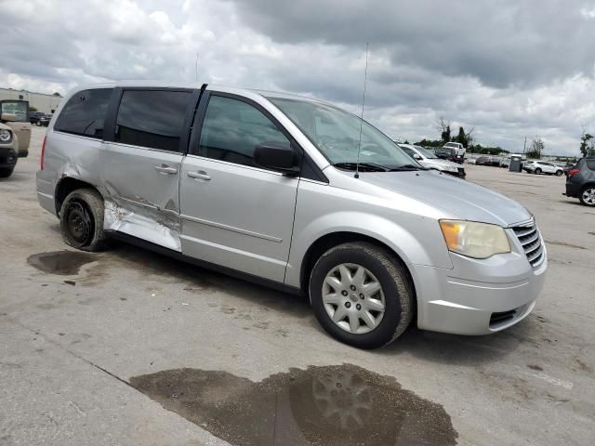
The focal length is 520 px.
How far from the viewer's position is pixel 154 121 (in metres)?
4.82

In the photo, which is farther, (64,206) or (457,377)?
(64,206)

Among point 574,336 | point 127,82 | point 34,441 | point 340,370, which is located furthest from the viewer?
point 127,82

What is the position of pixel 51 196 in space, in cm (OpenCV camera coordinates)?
(-272, -29, 575)

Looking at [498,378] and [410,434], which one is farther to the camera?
[498,378]

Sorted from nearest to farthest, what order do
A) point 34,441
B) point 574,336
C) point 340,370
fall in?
point 34,441, point 340,370, point 574,336

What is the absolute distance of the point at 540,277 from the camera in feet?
12.3

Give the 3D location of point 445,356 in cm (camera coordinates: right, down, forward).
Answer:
(105, 95, 369)

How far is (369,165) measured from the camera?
13.3ft

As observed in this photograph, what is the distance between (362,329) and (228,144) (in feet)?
6.08

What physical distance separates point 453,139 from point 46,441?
7701 centimetres

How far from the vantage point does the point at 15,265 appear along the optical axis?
4953 millimetres

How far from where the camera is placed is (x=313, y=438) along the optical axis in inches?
101

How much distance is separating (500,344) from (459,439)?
148cm

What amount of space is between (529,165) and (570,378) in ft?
166

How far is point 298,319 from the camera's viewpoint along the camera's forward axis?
4.15 m

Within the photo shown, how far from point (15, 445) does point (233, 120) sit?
111 inches

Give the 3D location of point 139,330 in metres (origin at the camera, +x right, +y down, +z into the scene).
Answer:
(-1.12, 0.76, 3.69)

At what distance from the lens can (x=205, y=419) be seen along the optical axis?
2.66m

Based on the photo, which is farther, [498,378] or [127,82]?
[127,82]

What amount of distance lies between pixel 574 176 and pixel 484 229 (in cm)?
1476

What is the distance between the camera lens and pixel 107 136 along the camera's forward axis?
520 cm

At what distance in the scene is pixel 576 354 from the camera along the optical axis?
12.6ft
